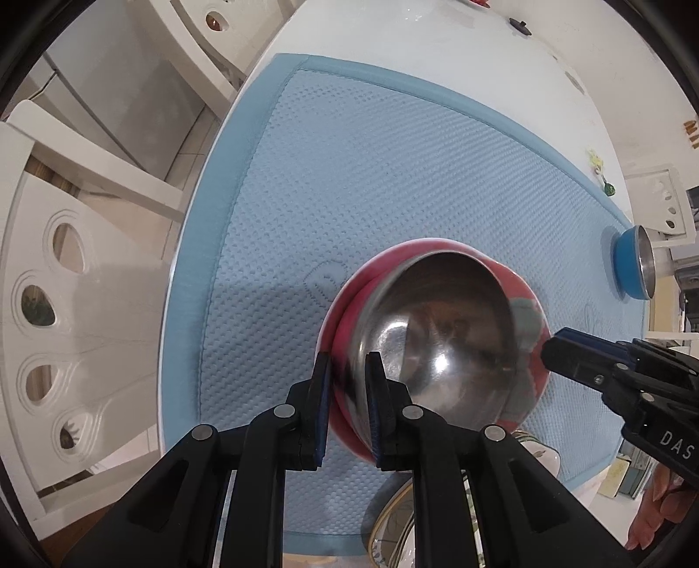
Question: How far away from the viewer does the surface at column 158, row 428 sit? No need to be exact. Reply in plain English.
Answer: In camera coordinates, the surface at column 158, row 428 has a depth of 0.16 m.

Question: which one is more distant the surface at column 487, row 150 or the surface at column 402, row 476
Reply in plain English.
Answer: Between the surface at column 402, row 476 and the surface at column 487, row 150, the one that lies farther from the camera is the surface at column 487, row 150.

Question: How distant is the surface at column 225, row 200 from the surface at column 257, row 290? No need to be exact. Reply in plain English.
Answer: The surface at column 225, row 200 lies at a distance from the surface at column 257, row 290 of about 0.07 m.

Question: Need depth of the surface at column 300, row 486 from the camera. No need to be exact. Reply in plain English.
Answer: The surface at column 300, row 486 lies at roughly 0.18 m from the camera.

